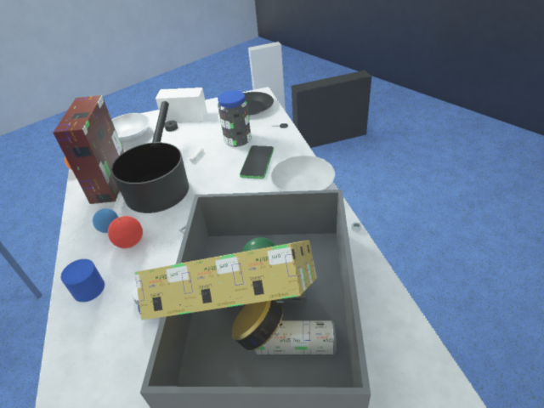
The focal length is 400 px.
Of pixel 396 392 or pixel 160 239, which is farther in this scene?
pixel 160 239

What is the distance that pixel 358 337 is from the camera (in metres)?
0.562

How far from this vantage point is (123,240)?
85.1cm

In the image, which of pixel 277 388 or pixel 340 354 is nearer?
pixel 277 388

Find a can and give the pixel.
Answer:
(302,338)

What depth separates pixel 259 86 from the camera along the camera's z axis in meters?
2.473

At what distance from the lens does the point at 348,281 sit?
644 millimetres

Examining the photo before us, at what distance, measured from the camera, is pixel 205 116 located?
1289 millimetres

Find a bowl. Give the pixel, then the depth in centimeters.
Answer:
(131, 126), 127.9 centimeters

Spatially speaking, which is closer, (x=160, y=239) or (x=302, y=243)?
(x=302, y=243)

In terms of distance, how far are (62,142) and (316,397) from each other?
0.752m

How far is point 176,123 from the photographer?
1.251 m

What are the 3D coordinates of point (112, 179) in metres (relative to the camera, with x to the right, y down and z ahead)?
(-0.401, -0.061, 1.009)

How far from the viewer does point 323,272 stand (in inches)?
31.37

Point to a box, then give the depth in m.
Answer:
(90, 147), 0.905 m

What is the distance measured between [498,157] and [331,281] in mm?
2200

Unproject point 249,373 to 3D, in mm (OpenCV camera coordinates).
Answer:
(-37, 278, 656)

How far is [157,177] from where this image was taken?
107.3cm

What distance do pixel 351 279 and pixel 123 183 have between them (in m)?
0.569

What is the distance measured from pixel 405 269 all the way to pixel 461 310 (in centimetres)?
30.0

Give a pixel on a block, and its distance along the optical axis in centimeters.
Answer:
(184,104), 124.3 centimeters
